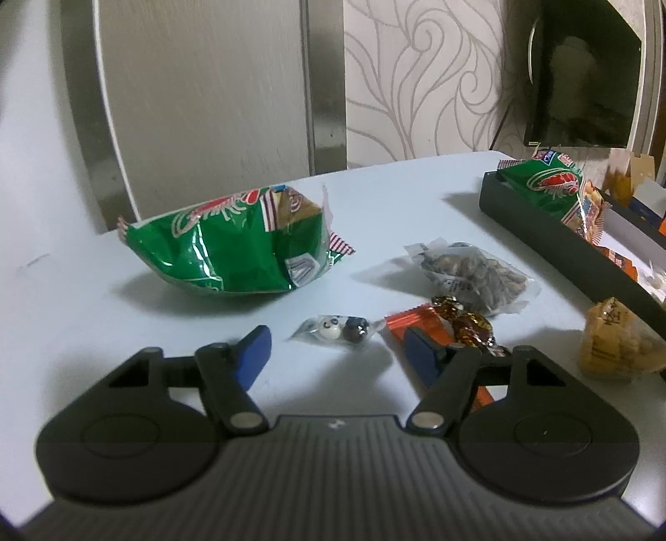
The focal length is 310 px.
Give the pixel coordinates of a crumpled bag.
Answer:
(233, 254)

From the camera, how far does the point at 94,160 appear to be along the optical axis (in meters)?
0.308

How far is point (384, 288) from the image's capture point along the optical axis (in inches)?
8.60

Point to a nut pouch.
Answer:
(470,274)

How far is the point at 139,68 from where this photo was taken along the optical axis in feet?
0.914

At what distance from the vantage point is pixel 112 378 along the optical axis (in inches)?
2.62

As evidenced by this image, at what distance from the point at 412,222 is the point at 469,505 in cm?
27.2

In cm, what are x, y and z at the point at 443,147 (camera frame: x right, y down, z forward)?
(22.3, -22.9, 59.6)

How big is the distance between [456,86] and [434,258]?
19.89 inches

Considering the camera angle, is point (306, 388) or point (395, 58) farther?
point (395, 58)

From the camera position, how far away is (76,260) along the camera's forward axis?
254mm

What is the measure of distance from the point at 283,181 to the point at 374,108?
211 mm

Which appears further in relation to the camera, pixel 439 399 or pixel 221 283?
pixel 221 283

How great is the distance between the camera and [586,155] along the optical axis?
841mm

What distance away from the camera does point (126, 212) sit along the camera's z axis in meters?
0.369

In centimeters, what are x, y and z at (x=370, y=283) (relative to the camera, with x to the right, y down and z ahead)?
(2.4, 2.0, 22.3)

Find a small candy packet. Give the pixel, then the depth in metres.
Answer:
(339, 328), 0.175 metres

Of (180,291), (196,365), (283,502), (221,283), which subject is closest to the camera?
(283,502)

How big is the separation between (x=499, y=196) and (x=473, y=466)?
290 millimetres

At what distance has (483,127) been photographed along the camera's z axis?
604mm
